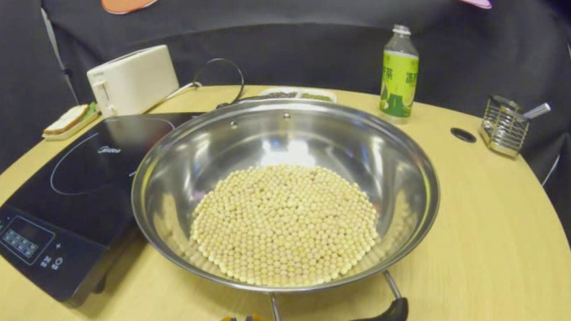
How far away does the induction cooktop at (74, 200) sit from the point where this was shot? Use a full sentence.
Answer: Relative to the camera, the induction cooktop at (74, 200) sits at a depth of 22.3 centimetres.
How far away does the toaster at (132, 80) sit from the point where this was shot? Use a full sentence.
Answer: Relative to the camera, the toaster at (132, 80) sits at a depth of 49.0 centimetres.
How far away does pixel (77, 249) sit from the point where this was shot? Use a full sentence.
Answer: Relative to the camera, pixel (77, 249) sits at a depth of 16.7 centimetres.
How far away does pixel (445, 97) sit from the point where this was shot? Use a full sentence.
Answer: Relative to the camera, pixel (445, 97) sits at a depth of 66.7 centimetres.
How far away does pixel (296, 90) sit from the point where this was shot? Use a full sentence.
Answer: Relative to the camera, pixel (296, 90) sits at a depth of 60.3 centimetres.
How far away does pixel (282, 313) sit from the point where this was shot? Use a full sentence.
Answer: Relative to the camera, pixel (282, 313) sits at a depth of 17.7 centimetres.
